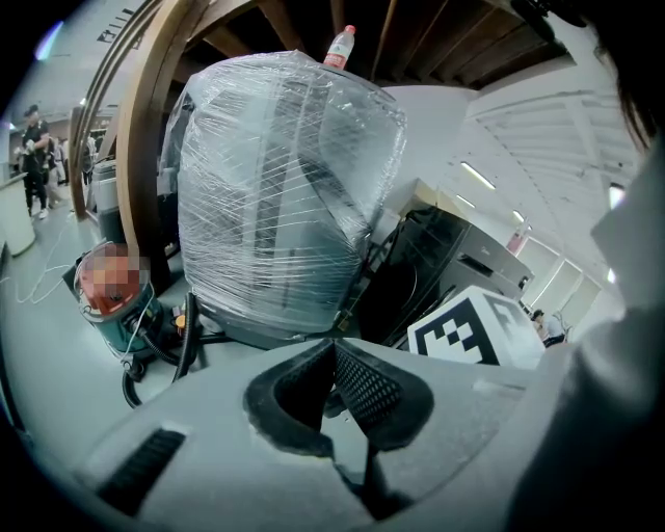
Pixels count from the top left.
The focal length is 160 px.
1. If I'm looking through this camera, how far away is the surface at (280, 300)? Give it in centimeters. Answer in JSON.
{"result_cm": 49.8}
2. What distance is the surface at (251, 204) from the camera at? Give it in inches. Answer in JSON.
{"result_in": 13.6}
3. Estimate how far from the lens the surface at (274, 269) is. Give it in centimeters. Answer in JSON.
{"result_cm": 43.7}
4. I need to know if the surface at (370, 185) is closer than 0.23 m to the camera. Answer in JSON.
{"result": false}
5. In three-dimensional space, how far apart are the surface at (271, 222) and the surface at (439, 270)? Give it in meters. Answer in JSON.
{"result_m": 0.548}
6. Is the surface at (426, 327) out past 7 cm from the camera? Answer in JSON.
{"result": true}
